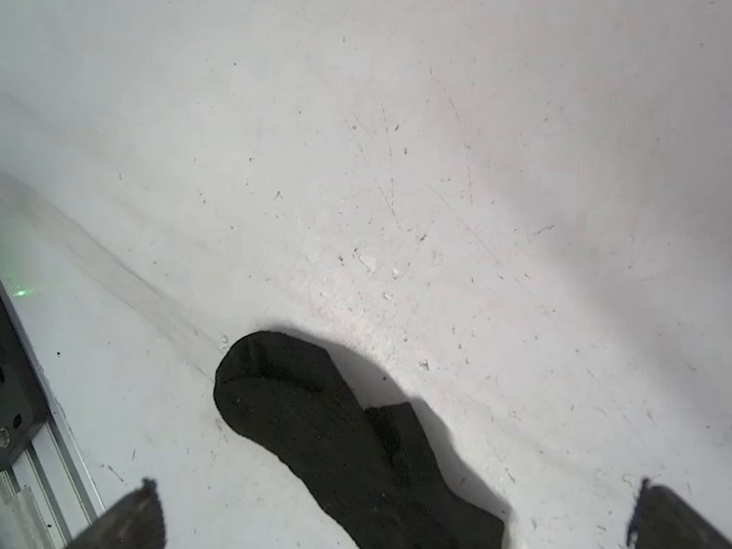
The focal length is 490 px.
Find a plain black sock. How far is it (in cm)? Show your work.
Position in the image: (361, 455)
Edges: (329, 515), (421, 426)
Span in pixels = √((421 − 329)² + (515 − 426)²) = 128 px
Real span ≈ 5.4 cm
Distance = focal length × real span ÷ span in pixels = 490 × 5.4 ÷ 128 = 20.7 cm
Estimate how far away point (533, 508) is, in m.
0.186
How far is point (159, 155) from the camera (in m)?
0.277
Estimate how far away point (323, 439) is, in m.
0.203
